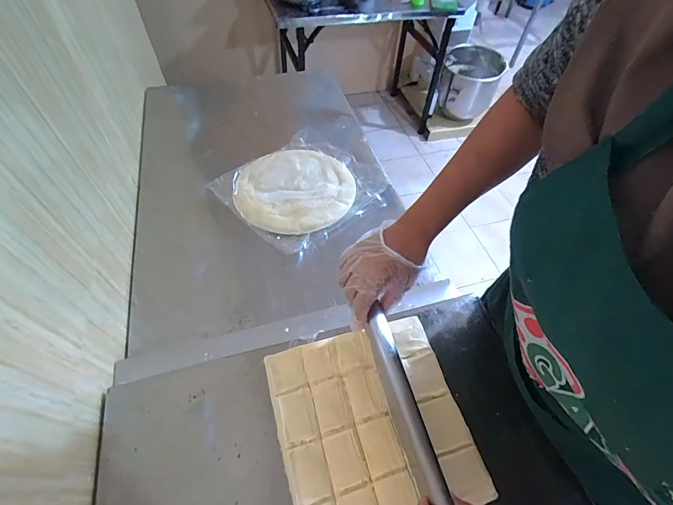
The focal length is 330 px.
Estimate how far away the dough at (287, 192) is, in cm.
78.8
